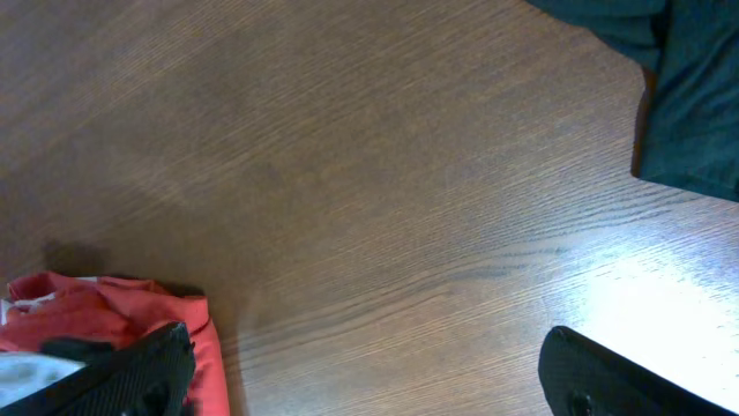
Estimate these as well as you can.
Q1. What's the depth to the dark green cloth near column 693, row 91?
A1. approximately 25.0 centimeters

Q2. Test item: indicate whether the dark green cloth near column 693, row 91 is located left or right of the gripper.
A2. right

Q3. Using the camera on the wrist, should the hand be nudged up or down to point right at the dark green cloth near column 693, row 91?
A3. up

